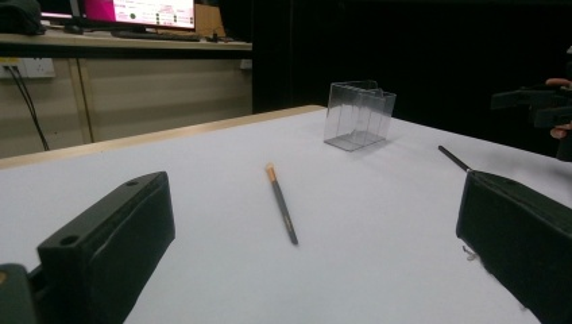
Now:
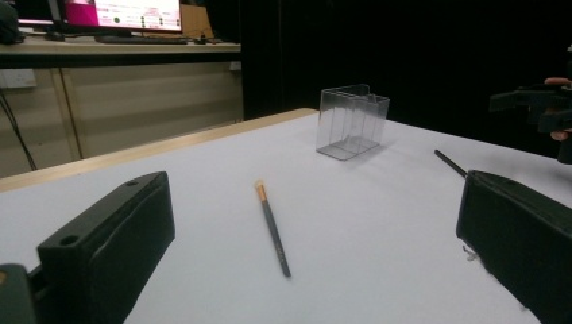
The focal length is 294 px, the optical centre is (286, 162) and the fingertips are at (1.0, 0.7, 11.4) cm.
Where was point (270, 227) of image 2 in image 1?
[279, 203]
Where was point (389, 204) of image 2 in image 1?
[392, 191]
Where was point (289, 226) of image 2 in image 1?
[297, 204]
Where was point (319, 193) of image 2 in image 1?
[325, 178]
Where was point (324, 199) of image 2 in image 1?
[330, 183]
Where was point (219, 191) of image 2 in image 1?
[230, 172]
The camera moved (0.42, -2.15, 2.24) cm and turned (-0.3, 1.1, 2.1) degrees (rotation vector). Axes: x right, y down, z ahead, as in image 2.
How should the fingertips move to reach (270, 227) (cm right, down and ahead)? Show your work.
Same point in image 1: (279, 203)
Lens distortion: small
Without the rotation = (279, 203) rotated by (0.3, -1.1, -2.1) degrees = (275, 202)
Shift in y = 202 - 227 = -25 px
Pixels from centre = 202 - 162 = 40 px
Depth = (focal length * move down - pixels from centre * move ahead) / shift = (294 * (-2.15) - 40 * 2.24) / (-25) = (-632.1 - 89.6) / (-25) = -721.7 / (-25) = 28.9 cm
Right of the camera = (x - centre x) * depth / focal length = (270 - 286) * 28.9 / 294 = -1.6 cm
Down from the camera = (y - centre y) * depth / focal length = (227 - 162) * 28.9 / 294 = 6.4 cm
From the fingertips = (right, down, depth) - fingertips = (-1.6, 6.4, 28.9) - (1.0, 0.7, 11.4) = (-2.6, 5.7, 17.5) cm
If I closed now, would that point be between the fingertips? no
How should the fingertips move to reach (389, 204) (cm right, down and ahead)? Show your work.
Same point in image 1: (392, 191)
Lens distortion: small
Without the rotation = (392, 191) rotated by (0.3, -1.1, -2.1) degrees = (387, 185)
Shift in y = 185 - 204 = -19 px
Pixels from centre = 185 - 162 = 23 px
Depth = (focal length * move down - pixels from centre * move ahead) / shift = (294 * (-2.15) - 23 * 2.24) / (-19) = (-632.1 - 51.52) / (-19) = -683.62 / (-19) = 36.0 cm
Right of the camera = (x - centre x) * depth / focal length = (389 - 286) * 36.0 / 294 = 12.6 cm
Down from the camera = (y - centre y) * depth / focal length = (204 - 162) * 36.0 / 294 = 5.1 cm
From the fingertips = (right, down, depth) - fingertips = (12.6, 5.1, 36.0) - (1.0, 0.7, 11.4) = (11.6, 4.4, 24.6) cm
If I closed now, would that point be between the fingertips? no
